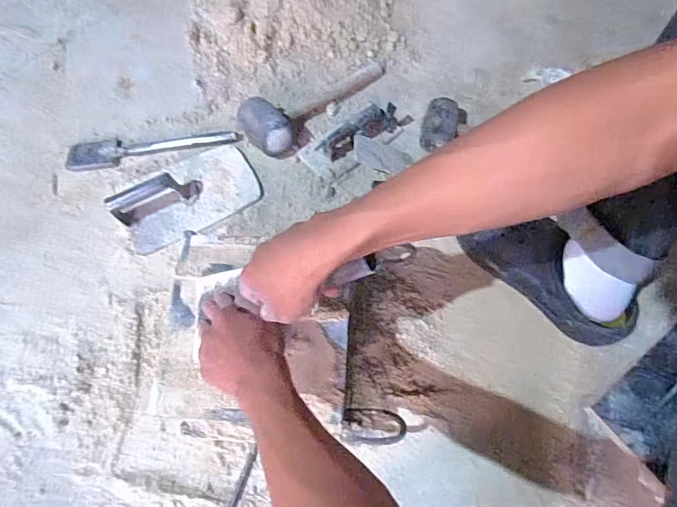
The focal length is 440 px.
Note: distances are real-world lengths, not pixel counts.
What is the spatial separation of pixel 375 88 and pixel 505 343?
0.516 meters

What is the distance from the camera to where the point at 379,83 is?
2.726 ft

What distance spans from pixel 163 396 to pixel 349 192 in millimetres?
420

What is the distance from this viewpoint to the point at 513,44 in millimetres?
854

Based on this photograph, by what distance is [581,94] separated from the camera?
0.252 meters

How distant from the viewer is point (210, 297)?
1.768 ft

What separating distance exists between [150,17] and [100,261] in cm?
54.8

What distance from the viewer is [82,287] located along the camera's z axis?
0.713 m

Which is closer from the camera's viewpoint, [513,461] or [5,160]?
[513,461]

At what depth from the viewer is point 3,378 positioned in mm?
667

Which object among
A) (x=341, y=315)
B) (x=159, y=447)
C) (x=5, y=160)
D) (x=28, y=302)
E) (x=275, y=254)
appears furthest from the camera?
(x=5, y=160)

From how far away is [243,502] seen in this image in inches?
22.94

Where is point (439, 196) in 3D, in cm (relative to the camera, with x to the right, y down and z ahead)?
(6.7, -3.7, 28.7)

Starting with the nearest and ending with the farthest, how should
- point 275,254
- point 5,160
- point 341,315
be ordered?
point 275,254 < point 341,315 < point 5,160

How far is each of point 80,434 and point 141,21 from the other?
0.806 m

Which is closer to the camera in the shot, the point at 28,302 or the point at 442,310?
the point at 442,310

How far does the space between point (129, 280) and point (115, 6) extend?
636 mm

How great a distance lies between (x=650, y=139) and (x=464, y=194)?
4.03 inches

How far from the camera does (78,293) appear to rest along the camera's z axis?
71.0 cm

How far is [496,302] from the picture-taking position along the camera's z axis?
0.646 meters

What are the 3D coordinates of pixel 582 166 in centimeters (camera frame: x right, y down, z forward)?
(14.4, -5.1, 25.7)

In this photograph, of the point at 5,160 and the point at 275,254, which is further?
the point at 5,160

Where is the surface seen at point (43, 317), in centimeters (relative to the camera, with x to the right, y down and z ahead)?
(-47.3, 10.3, 70.0)
